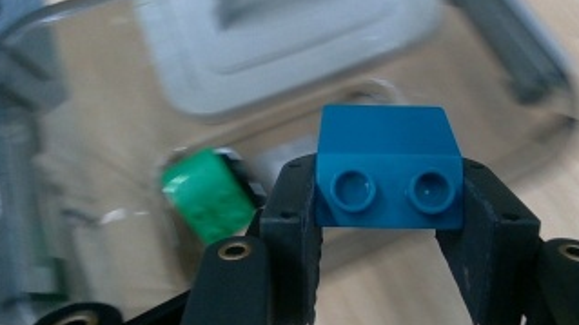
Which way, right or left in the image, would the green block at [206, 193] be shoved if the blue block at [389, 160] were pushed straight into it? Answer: Left
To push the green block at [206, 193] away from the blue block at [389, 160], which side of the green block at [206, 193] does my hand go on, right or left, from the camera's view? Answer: Right
